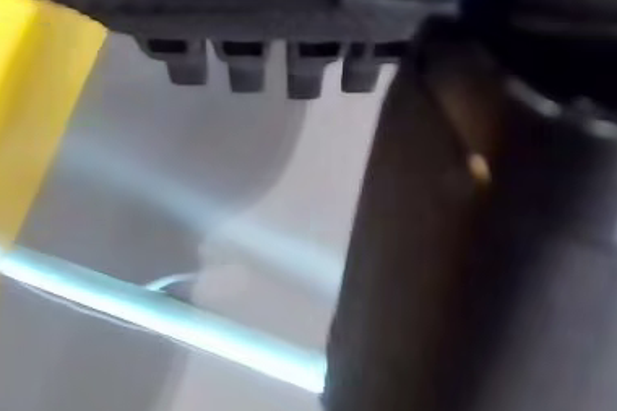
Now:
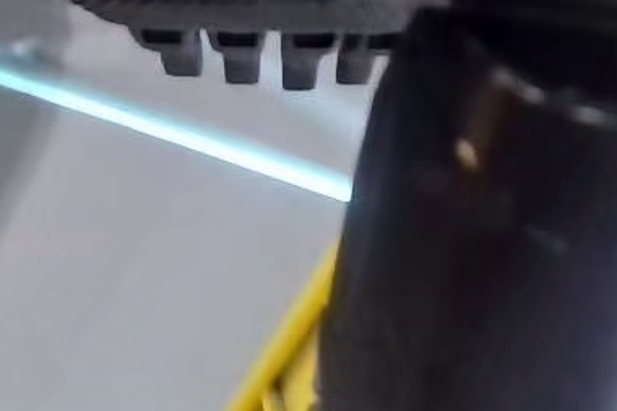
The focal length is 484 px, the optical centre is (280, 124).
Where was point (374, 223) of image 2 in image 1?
on the gripper
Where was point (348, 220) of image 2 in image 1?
on the gripper
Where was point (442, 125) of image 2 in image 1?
on the gripper
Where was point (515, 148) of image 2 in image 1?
on the gripper
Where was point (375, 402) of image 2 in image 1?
on the gripper
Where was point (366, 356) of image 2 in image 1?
on the gripper
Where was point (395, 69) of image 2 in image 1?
on the gripper
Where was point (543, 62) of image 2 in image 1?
on the gripper
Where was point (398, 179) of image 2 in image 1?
on the gripper
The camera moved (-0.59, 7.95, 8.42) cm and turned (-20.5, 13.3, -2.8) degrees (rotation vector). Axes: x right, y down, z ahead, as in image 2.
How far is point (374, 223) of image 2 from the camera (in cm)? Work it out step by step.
Match in image 1: it moves with the camera, so can't triangulate
Estimated depth ~ 6.4 cm
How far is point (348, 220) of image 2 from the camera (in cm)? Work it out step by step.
Match in image 1: it moves with the camera, so can't triangulate
Estimated depth ~ 7.0 cm
